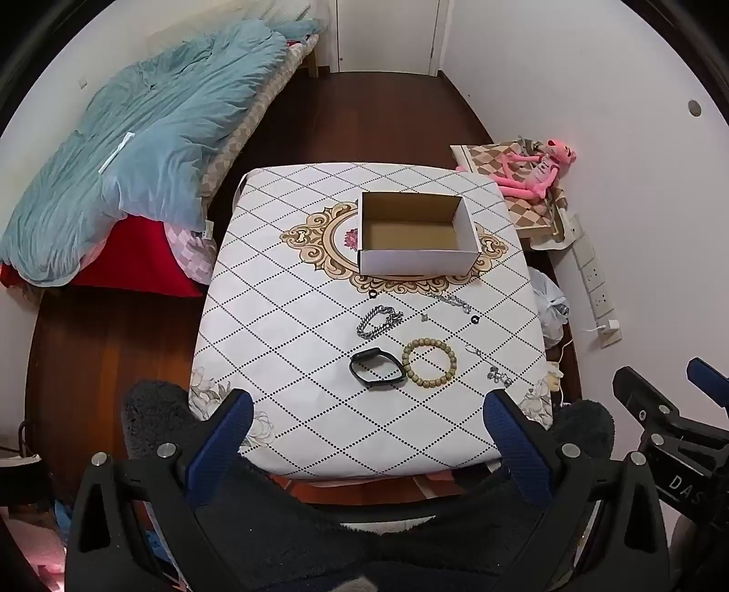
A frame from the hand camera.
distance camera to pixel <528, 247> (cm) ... 86.2
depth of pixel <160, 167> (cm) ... 40.0
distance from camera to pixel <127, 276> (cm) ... 62.8
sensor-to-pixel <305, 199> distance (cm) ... 51.0
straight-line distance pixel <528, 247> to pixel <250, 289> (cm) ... 90.1
